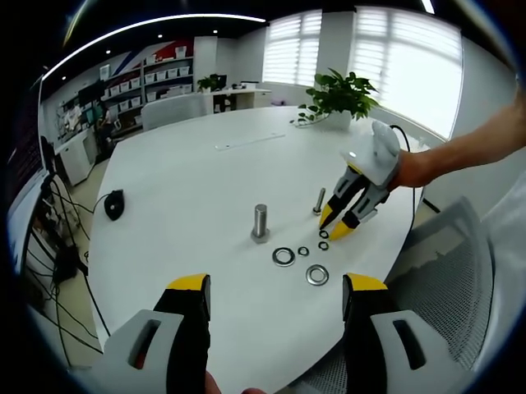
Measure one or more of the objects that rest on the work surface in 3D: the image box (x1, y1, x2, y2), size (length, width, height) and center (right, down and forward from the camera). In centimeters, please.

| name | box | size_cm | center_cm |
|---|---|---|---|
| large metal bolt | [251, 204, 270, 244] | [2.8, 1.8, 6.7] | [-0.4, 4.5, 27.1] |

